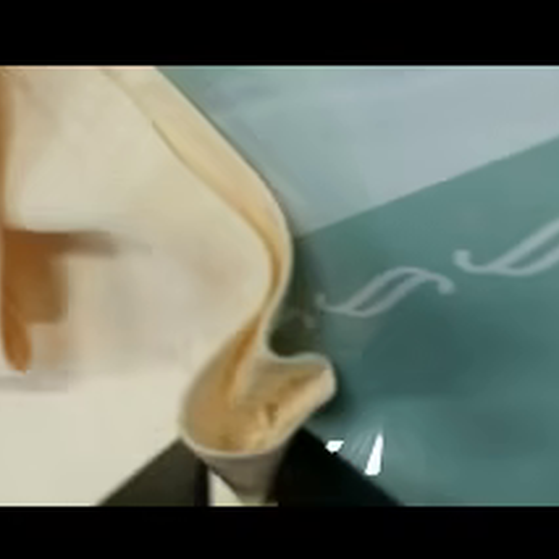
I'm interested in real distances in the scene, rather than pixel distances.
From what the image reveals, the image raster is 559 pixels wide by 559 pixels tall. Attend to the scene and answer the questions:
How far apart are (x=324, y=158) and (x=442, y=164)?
26mm

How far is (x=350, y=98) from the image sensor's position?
134 mm

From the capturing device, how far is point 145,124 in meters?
0.149

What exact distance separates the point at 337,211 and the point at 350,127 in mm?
19

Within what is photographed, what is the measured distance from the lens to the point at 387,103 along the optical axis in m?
0.132

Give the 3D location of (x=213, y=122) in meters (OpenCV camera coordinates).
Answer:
(-0.016, -0.038, 0.146)

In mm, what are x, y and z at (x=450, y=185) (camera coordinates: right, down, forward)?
(35, -20, 130)

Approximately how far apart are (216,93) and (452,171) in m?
0.058

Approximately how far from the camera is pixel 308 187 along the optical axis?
0.470ft

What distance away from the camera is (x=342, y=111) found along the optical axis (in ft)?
0.446

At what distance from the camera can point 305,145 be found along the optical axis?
0.141 m

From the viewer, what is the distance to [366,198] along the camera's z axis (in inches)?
5.41

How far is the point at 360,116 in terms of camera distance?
135 mm

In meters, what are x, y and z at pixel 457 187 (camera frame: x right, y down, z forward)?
(0.037, -0.019, 0.129)

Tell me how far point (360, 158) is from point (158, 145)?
5.0 centimetres

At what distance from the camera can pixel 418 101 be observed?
129 mm
